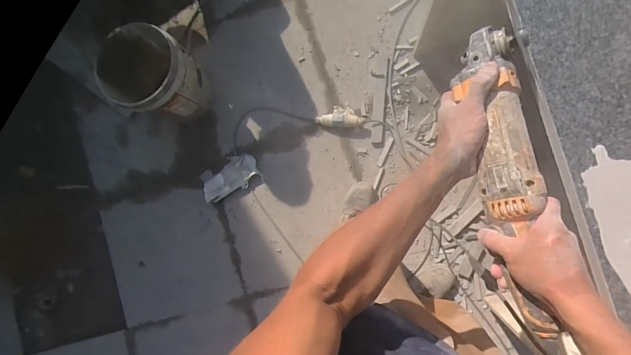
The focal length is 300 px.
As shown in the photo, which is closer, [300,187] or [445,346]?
[445,346]

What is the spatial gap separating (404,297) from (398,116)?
785 mm

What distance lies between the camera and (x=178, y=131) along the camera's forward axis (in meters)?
1.183

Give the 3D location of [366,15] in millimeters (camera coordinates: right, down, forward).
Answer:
(194, -618, 1148)

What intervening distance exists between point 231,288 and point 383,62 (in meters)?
1.249

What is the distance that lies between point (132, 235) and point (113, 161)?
28.9 cm

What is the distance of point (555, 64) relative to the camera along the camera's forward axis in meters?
0.390

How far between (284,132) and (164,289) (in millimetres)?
820

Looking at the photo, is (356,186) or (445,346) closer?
(445,346)

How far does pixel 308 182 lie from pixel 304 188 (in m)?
0.032

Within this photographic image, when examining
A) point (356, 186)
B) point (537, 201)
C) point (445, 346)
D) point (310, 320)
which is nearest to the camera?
point (310, 320)

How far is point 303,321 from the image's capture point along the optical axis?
0.254 m

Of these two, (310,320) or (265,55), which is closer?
(310,320)

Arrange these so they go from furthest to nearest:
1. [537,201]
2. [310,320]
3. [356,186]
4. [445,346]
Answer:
[356,186] > [445,346] > [537,201] > [310,320]

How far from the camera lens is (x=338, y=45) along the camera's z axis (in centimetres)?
115.4

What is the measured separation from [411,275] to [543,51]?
35.80 inches

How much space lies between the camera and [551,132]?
0.397 meters

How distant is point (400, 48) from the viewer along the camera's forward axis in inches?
44.12

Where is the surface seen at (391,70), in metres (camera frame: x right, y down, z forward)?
(0.286, -0.400, 1.126)

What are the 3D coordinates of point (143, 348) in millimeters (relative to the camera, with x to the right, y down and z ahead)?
(-689, 681, 1200)

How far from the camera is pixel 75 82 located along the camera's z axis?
110.5 centimetres

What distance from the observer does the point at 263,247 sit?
122.3 cm

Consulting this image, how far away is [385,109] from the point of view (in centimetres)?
113.3
